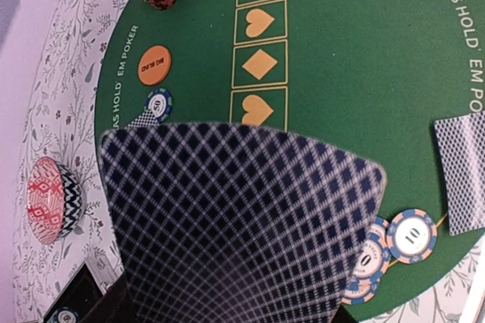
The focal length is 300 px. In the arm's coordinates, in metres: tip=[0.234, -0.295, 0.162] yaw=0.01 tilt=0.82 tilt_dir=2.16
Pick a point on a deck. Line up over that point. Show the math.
Deck: pixel (238, 219)
Going straight down, the gripper lands at: (219, 279)
Error right in the image ~ 0.023 m
Error up in the image ~ 0.025 m
Image right, in the arm's axes = (cos(yaw), sin(yaw)) = (cos(0.01), sin(0.01)) = (1.000, 0.010)
Image up, in the arm's axes = (-sin(yaw), cos(yaw)) = (-0.010, 1.000)
Move = error right * image right + error up * image up = 0.023 * (1.000, 0.010) + 0.025 * (-0.010, 1.000) = (0.023, 0.025) m
Goal = tip + move = (0.234, -0.295) + (0.023, 0.025) = (0.257, -0.270) m
Distance to move = sqrt(0.023**2 + 0.025**2) = 0.034 m
Lined up before moving (within 0.02 m)? 0.034 >= 0.02, so no
